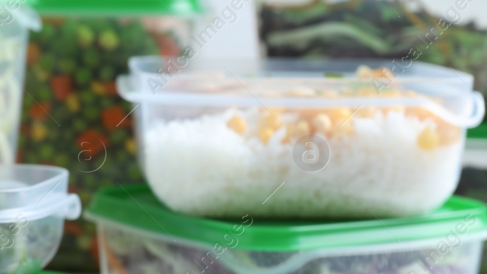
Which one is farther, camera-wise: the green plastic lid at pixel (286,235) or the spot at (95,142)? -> The spot at (95,142).
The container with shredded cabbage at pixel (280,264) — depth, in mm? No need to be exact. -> 597 millimeters.
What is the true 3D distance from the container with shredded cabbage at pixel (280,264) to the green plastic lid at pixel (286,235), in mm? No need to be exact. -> 14 millimeters.
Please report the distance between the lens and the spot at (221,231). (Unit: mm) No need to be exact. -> 602 millimeters.
